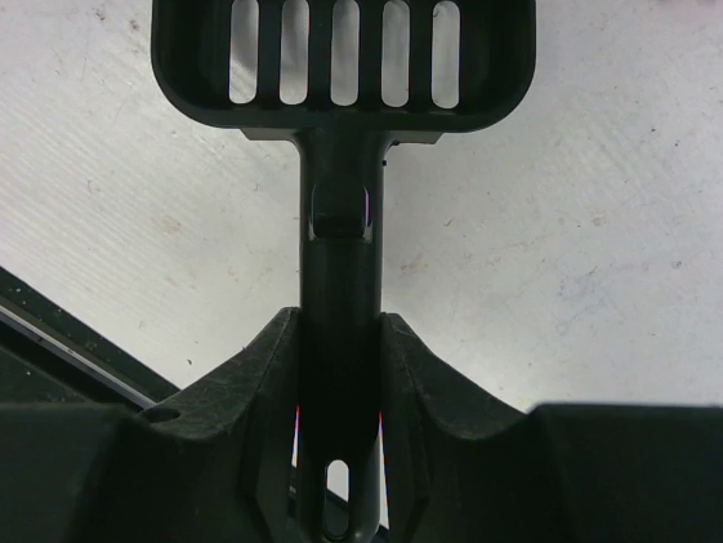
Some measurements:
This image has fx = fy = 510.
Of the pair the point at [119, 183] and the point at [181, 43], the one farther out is the point at [119, 183].
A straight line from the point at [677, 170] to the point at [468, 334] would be 10.7 centimeters long.
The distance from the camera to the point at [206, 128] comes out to 18.5 centimeters.
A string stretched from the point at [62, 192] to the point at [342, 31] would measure 12.5 centimeters.
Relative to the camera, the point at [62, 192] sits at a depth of 19.5 centimeters.
